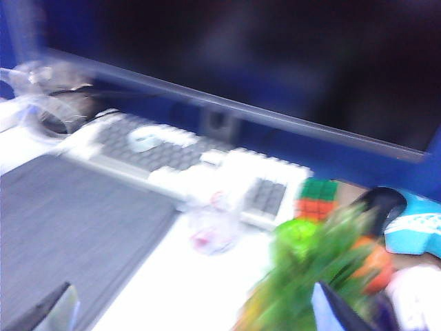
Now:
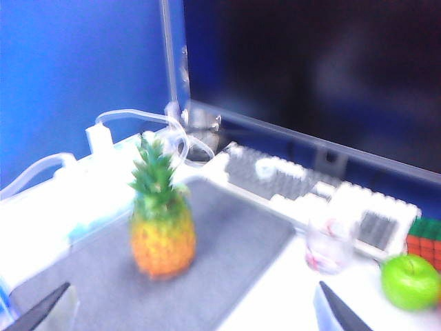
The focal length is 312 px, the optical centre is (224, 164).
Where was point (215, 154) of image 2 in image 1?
[83, 123]
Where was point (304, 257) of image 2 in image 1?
[190, 238]
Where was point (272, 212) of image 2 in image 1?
[152, 189]
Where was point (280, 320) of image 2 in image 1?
[157, 322]
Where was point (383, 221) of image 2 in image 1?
[273, 188]
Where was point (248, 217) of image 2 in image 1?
[121, 198]
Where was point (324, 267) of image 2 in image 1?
[212, 247]
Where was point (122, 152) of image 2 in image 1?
out of view
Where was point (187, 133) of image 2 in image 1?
[40, 98]
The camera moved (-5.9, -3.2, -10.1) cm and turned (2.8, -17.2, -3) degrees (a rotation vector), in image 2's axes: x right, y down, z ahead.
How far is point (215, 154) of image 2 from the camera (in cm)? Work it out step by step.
In image 1: (83, 123)
Lens distortion: small
With the camera's turn undone = (83, 123) rotated by (-2.8, 17.2, 3) degrees = (187, 137)
Parallax in x = 187 - 215 = -28 px
Pixels from centre = 187 - 224 = -37 px
Depth = (focal length * move right - pixels from centre * move ahead) / parallax = (312 * (-5.9) - (-37) * (-10.1)) / (-28) = (-1840.8 - 373.7) / (-28) = -2214.5 / (-28) = 79.1 cm
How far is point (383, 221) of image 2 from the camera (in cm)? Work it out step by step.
In image 1: (273, 188)
Lens distortion: small
With the camera's turn undone = (273, 188) rotated by (-2.8, 17.2, 3) degrees = (376, 212)
Parallax in y = 212 - 221 = -9 px, too small to triangulate
Estimated depth: about 56.6 cm
